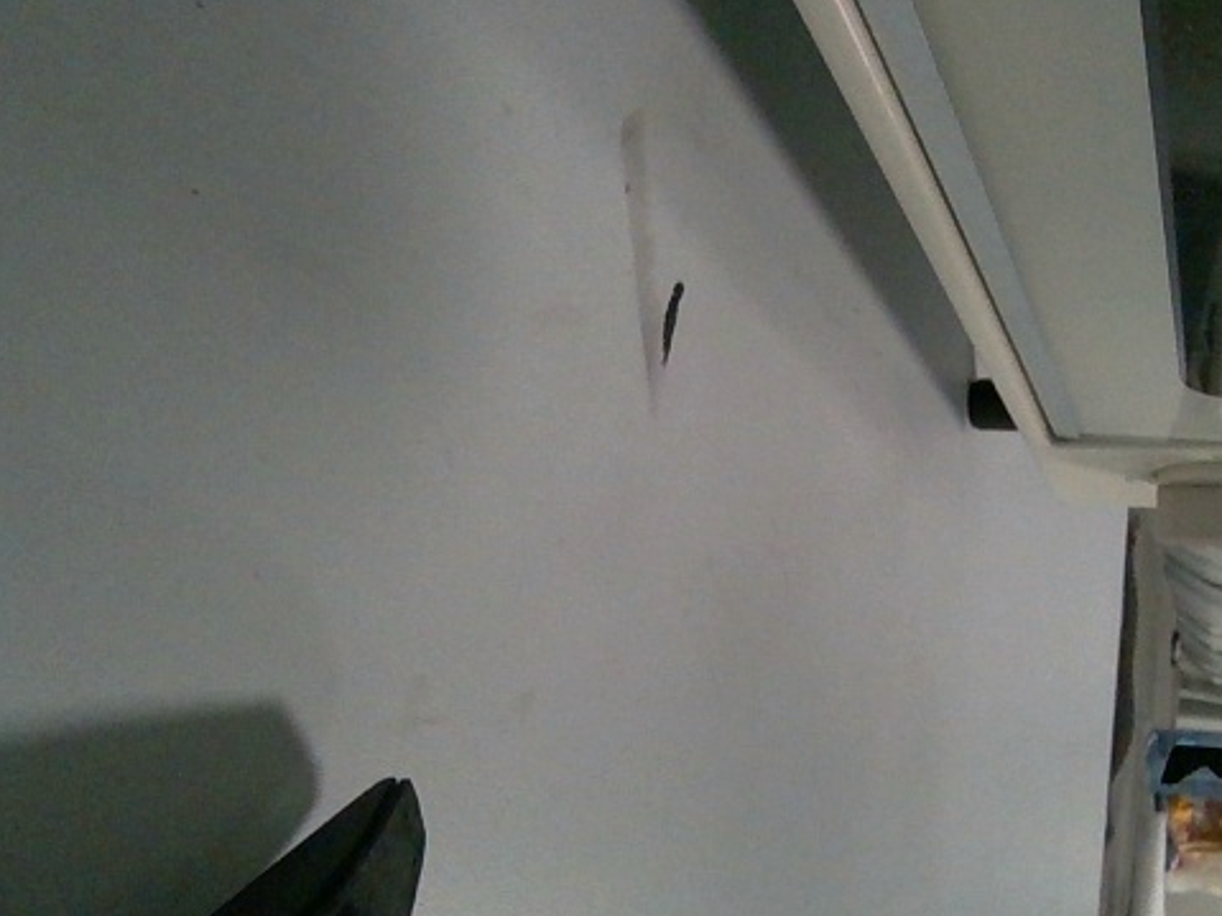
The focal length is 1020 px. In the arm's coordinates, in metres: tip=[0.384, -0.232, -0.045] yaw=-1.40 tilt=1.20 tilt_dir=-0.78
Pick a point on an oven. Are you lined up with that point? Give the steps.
Oven: pixel (1026, 174)
Going straight down, the gripper lands at: (426, 749)
Error right in the picture ≈ 0.068 m
Error up in the picture ≈ 0.089 m
Picture right, in the arm's axes = (cos(yaw), sin(yaw)) = (cos(-1.40), sin(-1.40)) = (0.170, -0.985)
Picture up, in the arm's axes = (-sin(yaw), cos(yaw)) = (0.985, 0.170)
Move = error right × picture right + error up × picture up = 0.068 × (0.170, -0.985) + 0.089 × (0.985, 0.170) = (0.099, -0.052) m
Target = tip + move = (0.384, -0.232) + (0.099, -0.052) = (0.483, -0.284) m
Length of the move = √(0.099² + (-0.052)²) = 0.112 m
Lined up (within 0.02 m)? 0.112 ≥ 0.02, so no
